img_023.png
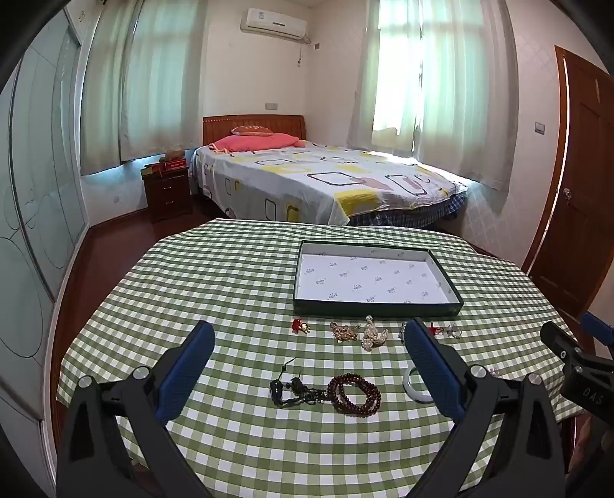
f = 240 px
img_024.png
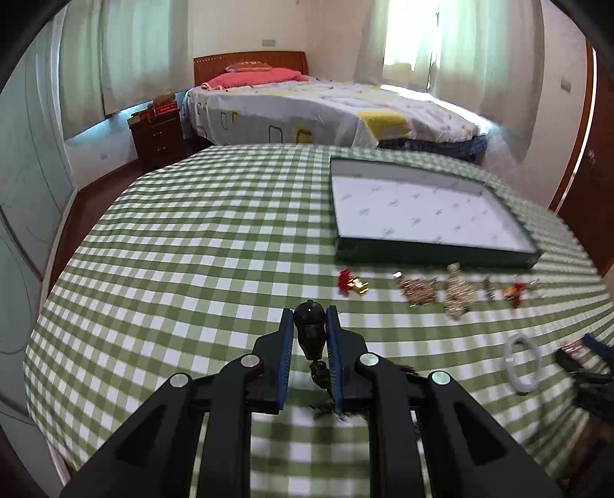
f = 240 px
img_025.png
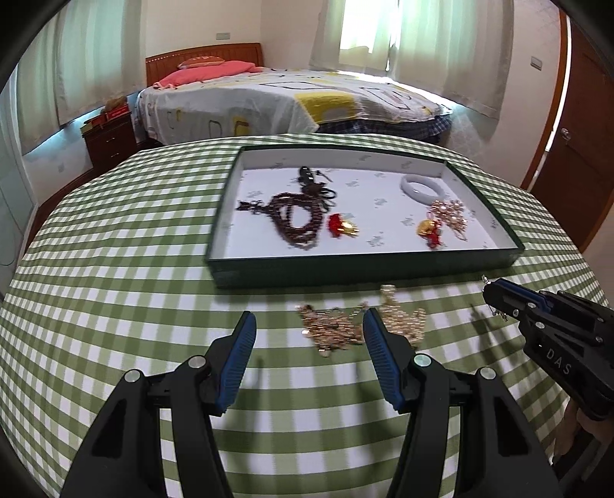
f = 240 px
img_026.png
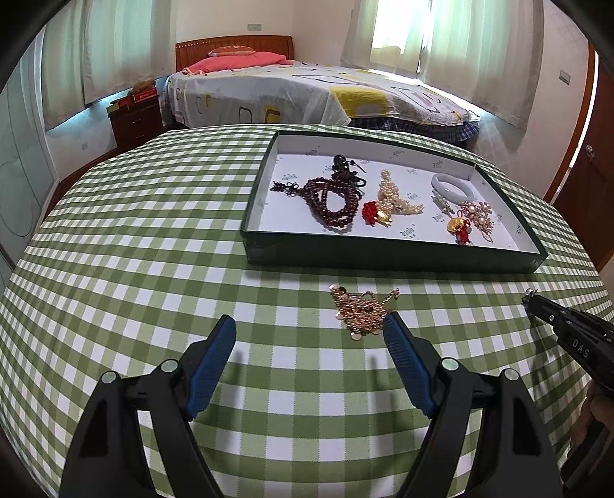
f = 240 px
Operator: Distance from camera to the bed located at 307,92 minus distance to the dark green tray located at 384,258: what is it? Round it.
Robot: 33 centimetres.
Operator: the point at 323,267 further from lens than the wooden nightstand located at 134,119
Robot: No.
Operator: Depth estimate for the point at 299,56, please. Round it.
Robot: 198 centimetres.
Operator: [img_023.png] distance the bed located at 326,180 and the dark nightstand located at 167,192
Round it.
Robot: 169 centimetres.
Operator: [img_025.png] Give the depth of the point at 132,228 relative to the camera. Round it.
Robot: 22 centimetres.
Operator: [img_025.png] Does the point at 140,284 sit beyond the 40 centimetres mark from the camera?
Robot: No.
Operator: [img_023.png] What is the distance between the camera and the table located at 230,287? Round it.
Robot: 45 centimetres.
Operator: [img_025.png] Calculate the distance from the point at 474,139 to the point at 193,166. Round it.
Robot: 180 centimetres.
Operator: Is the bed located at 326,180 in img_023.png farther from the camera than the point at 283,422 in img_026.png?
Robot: Yes.
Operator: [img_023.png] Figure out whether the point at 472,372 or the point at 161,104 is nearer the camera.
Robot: The point at 472,372.
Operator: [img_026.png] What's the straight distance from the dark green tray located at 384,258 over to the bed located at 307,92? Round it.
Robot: 54 centimetres.
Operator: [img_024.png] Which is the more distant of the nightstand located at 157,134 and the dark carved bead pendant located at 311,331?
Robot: The nightstand.
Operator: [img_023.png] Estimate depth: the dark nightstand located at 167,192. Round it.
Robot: 186 centimetres.
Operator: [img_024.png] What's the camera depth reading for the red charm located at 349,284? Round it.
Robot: 23 centimetres.
